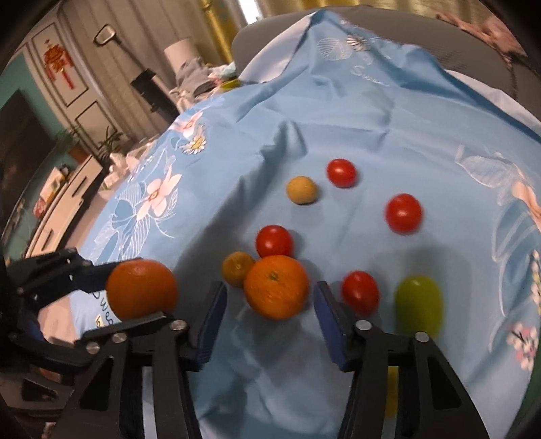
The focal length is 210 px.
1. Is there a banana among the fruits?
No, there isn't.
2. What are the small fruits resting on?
A light blue patterned cloth
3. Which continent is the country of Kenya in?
Kenya is in Africa.
4. Estimate how far the small tan fruit at (236, 268) lies from pixel (392, 306) in the physical scene.
I'd say 111 mm.
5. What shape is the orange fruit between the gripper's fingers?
The orange fruit is round, like a ball.
6. Which is closer to the camera if you compare the small tan fruit at (236, 268) and the green fruit at (419, 303)?
Looks like the green fruit.
